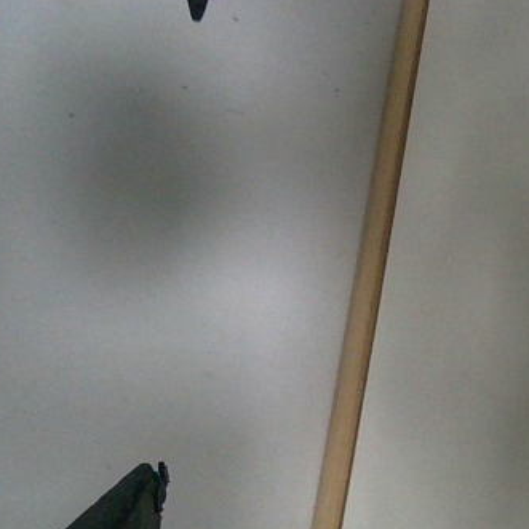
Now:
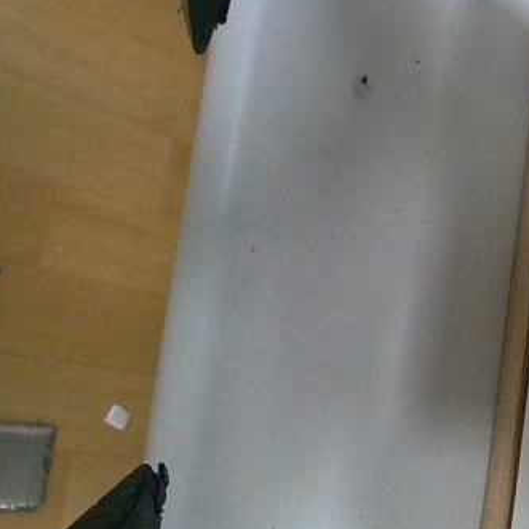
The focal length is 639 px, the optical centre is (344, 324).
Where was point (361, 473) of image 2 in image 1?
[132, 424]
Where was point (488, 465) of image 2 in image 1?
[330, 422]
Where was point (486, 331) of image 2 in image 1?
[331, 256]
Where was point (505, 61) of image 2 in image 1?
out of view
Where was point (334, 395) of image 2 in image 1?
[88, 322]
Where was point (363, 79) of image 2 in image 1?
out of view
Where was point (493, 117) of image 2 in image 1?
out of view
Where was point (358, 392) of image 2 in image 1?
[127, 320]
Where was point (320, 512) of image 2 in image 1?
[64, 471]
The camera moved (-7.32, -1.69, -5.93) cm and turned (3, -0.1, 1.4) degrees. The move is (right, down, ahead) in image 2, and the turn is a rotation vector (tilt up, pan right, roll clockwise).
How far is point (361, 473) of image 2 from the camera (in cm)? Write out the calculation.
Same point in image 1: (132, 424)
Lens distortion: small
Without the rotation = (132, 424) rotated by (-3, 0.1, -1.4) degrees = (134, 464)
Disparity in x = 134 − 361 = -227 px
Pixels from centre = 134 − 344 = -210 px
Depth = (focal length × move right − pixels from centre × move ahead) / disparity = (639 × (-7.32) − (-210) × (-5.93)) / (-227) = (-4677.48 − 1245.3) / (-227) = -5922.78 / (-227) = 26.1 cm
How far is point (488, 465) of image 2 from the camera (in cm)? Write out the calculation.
Same point in image 1: (330, 422)
Lens distortion: small
Without the rotation = (330, 422) rotated by (-3, 0.1, -1.4) degrees = (334, 457)
Disparity in x = 334 − 488 = -154 px
Pixels from centre = 334 − 344 = -10 px
Depth = (focal length × move right − pixels from centre × move ahead) / disparity = (639 × (-7.32) − (-10) × (-5.93)) / (-154) = (-4677.48 − 59.3) / (-154) = -4736.78 / (-154) = 30.8 cm
